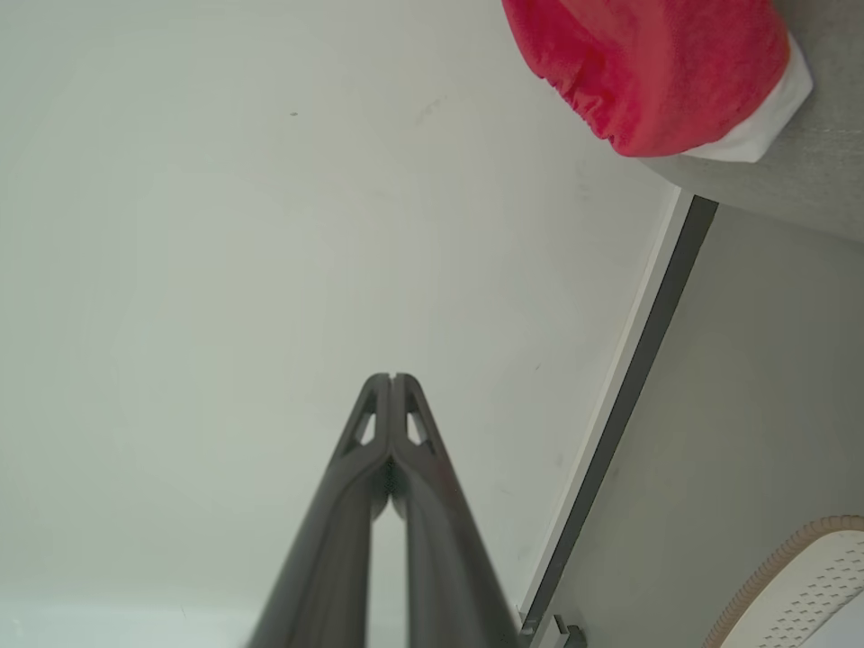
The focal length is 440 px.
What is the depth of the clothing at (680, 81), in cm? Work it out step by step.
True size ≈ 11.7 cm
Edges: (547, 81), (812, 81)
Apparent size = 812 − 547 = 265 px
Depth = focal length × true size ÷ apparent size = 440 × 11.7 ÷ 265 = 19.4 cm
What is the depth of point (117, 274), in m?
0.616
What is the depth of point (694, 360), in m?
0.654
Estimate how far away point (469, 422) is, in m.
0.764
